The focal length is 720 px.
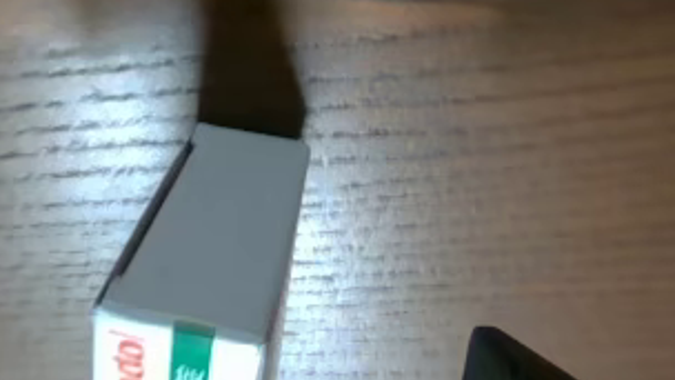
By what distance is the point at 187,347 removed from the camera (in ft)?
0.296

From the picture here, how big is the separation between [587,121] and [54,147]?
3.89 inches

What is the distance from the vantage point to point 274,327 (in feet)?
0.311

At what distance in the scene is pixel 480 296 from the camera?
0.161 metres

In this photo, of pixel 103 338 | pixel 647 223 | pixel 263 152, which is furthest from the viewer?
pixel 647 223

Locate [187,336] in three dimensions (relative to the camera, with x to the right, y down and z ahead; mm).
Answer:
(-19, 18, 89)

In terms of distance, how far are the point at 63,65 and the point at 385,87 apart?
0.192ft

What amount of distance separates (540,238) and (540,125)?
1.00 inches

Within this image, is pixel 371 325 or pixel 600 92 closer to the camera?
pixel 600 92

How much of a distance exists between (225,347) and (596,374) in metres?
0.111

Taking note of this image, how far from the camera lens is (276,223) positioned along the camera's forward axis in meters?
0.110

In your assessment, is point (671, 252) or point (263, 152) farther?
point (671, 252)

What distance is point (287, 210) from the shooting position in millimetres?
114

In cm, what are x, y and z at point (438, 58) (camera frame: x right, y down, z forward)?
(1.7, -2.3, 13.1)

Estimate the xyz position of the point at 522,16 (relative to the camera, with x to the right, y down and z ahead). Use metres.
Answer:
(0.030, -0.029, 0.129)

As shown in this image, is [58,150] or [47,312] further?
[47,312]

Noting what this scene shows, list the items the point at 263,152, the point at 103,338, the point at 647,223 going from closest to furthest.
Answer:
the point at 103,338 → the point at 263,152 → the point at 647,223

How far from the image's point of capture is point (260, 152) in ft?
0.417

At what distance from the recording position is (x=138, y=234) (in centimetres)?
10.3

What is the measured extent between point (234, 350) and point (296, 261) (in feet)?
0.205

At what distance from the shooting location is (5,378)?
0.164 metres

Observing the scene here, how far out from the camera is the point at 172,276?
9.5cm

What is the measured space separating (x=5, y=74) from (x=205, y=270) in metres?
0.059
